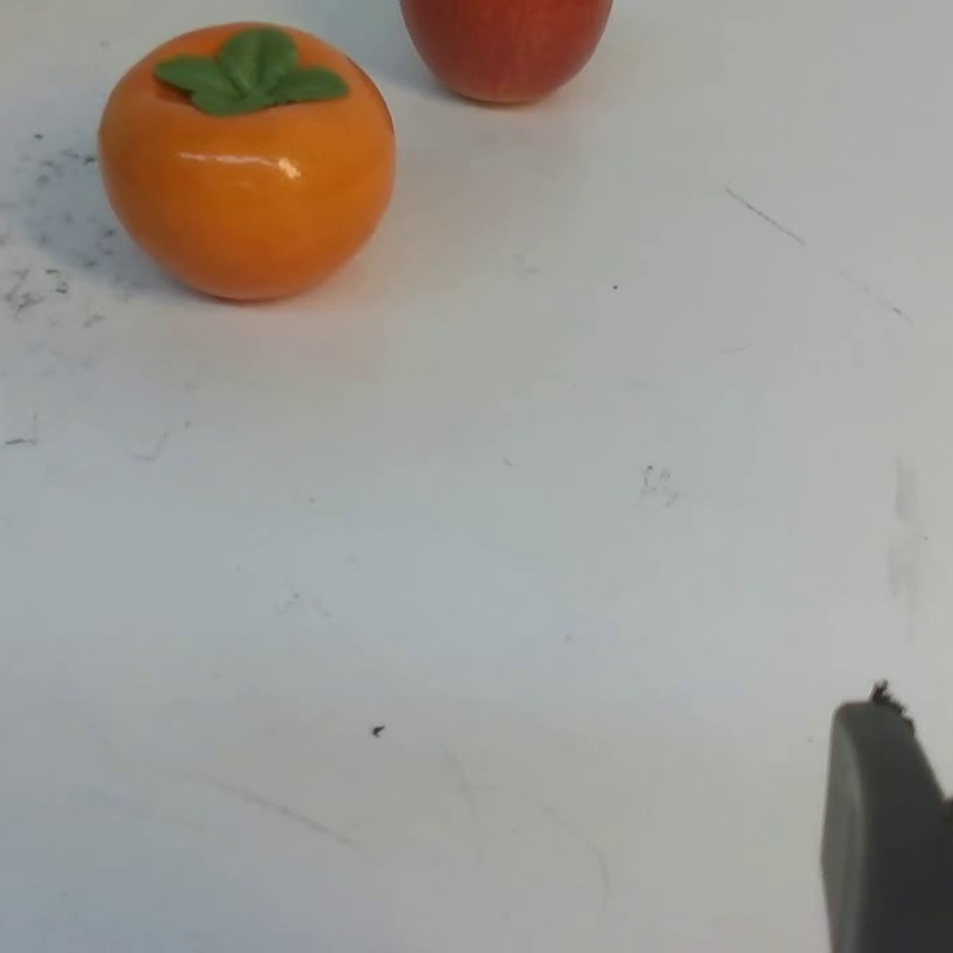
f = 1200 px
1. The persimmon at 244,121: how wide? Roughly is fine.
Probably around 8cm.
